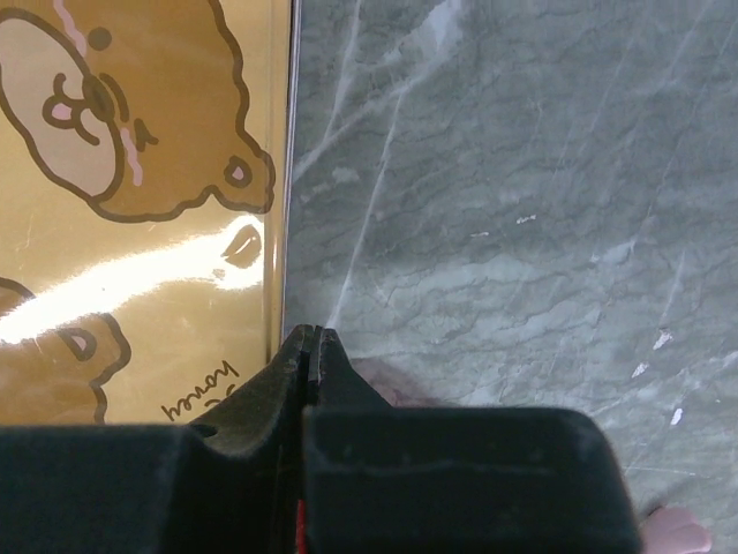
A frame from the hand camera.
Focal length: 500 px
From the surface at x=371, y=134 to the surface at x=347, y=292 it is 0.06 m.
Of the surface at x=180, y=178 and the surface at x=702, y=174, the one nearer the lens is the surface at x=180, y=178.
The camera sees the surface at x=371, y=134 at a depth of 0.17 m.
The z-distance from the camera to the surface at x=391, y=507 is 0.03 m.
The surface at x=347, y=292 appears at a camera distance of 0.19 m.
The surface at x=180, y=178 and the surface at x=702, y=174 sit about 0.18 m from each other.
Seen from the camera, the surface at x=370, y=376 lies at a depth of 0.20 m.
